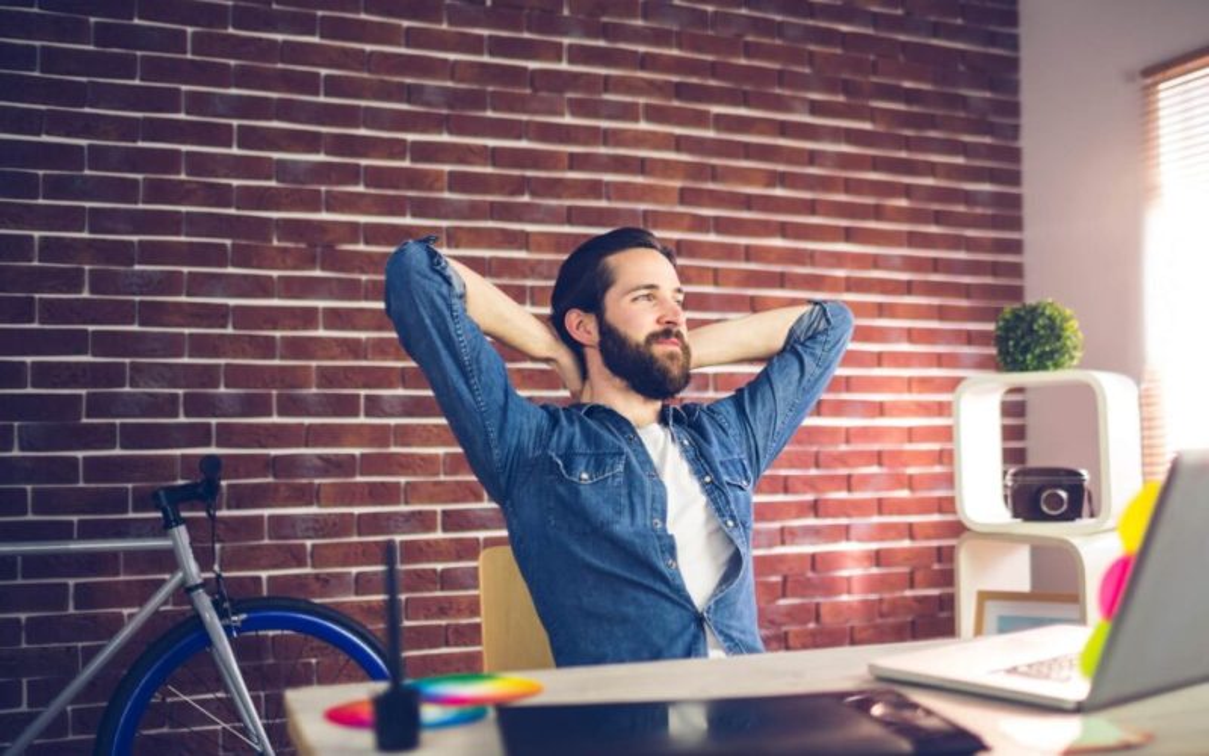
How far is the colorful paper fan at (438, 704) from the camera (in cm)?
94.7
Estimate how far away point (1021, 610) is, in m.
2.621
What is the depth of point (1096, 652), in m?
0.939
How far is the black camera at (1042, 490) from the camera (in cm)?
252.1
